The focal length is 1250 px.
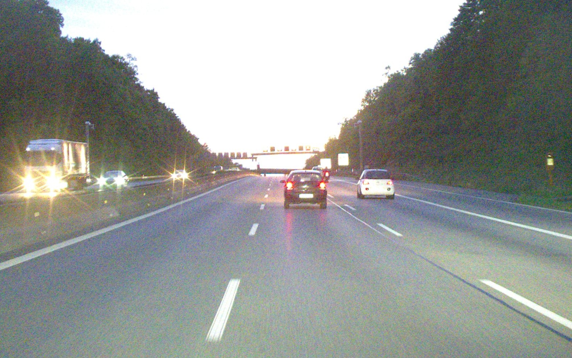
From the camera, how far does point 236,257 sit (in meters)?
21.3

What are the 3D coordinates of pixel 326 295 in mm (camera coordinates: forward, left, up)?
(15028, -494, -1401)

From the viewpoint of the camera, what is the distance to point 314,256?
70.5ft

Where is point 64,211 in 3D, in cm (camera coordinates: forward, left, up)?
(2806, 500, -72)

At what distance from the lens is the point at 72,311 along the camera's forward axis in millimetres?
13216

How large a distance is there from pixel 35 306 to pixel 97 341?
9.39 ft

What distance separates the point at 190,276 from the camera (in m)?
17.5

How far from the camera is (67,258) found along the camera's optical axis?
20.9 m

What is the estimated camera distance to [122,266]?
19.0 meters

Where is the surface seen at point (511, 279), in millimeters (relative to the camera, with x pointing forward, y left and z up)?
(17474, -3166, -1407)

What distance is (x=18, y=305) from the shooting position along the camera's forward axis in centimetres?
1382

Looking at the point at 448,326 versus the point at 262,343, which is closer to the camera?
the point at 262,343

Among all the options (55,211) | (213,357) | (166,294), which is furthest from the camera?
(55,211)

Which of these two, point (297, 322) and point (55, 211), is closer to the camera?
point (297, 322)

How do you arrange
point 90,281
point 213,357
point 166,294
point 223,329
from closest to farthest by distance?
point 213,357
point 223,329
point 166,294
point 90,281

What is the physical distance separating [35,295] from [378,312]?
423 centimetres

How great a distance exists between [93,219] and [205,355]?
71.3 feet

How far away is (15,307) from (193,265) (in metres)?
5.92

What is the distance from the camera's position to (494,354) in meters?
10.4

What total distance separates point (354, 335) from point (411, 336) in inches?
22.3

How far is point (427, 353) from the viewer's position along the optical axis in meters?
10.4

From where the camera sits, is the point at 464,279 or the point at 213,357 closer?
the point at 213,357

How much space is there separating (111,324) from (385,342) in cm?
283
